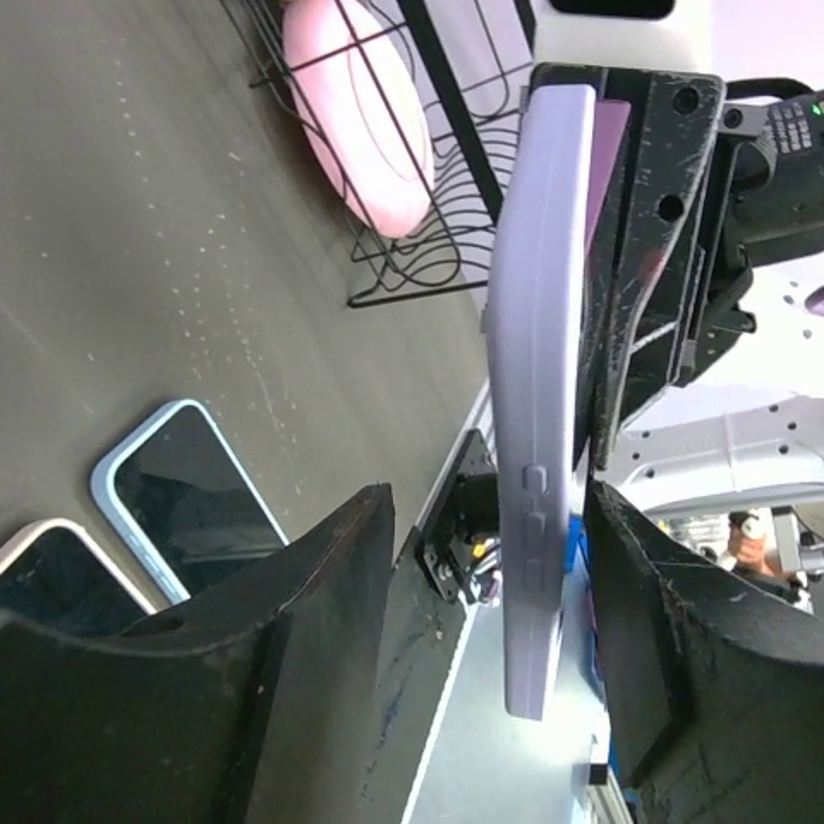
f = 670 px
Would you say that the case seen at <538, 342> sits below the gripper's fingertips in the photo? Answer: No.
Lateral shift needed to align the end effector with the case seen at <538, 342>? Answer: Right: 0.7 cm.
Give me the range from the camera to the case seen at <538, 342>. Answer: 9.3 cm.
